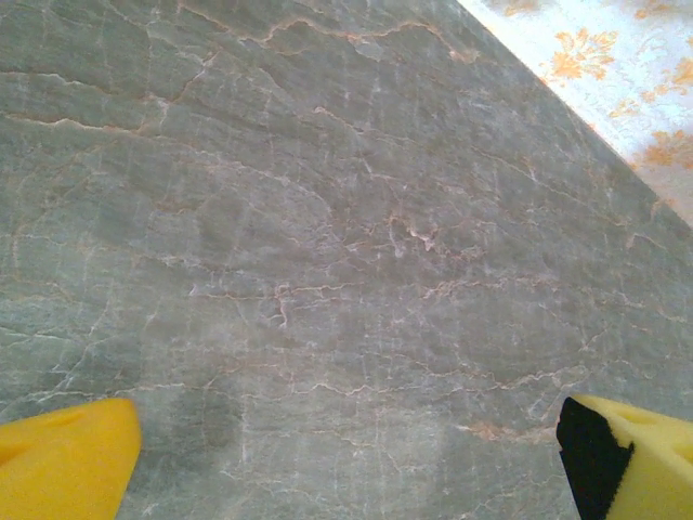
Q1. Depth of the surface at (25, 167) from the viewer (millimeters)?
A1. About 181 millimeters

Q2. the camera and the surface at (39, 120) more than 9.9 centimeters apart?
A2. Yes

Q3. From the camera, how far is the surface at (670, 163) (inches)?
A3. About 16.5 inches

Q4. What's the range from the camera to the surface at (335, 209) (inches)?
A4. About 9.9 inches

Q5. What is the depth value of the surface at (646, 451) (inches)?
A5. About 2.6 inches

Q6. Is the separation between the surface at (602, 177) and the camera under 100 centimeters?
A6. Yes

